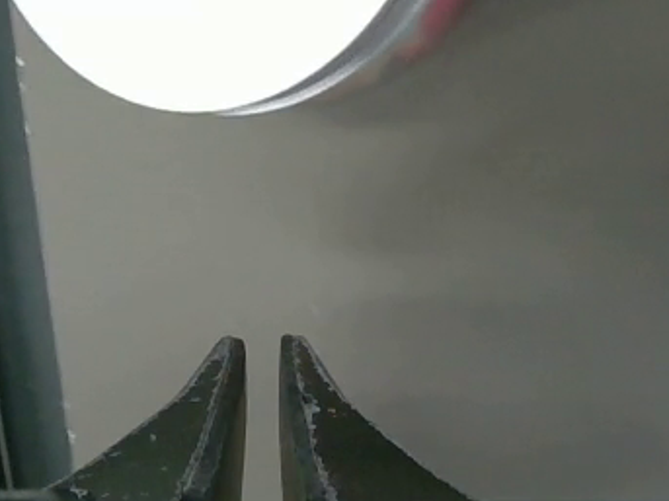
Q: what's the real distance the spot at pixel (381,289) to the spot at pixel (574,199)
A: 2 in
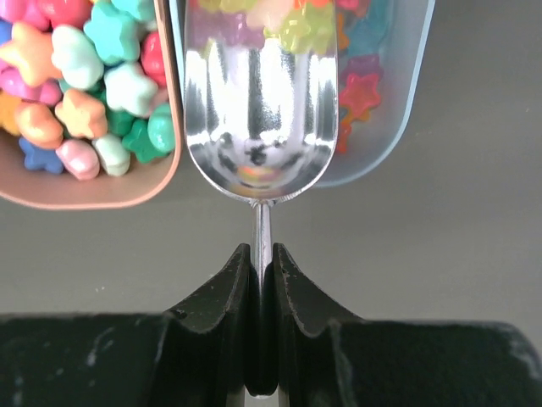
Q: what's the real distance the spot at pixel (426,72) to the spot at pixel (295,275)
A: 6 in
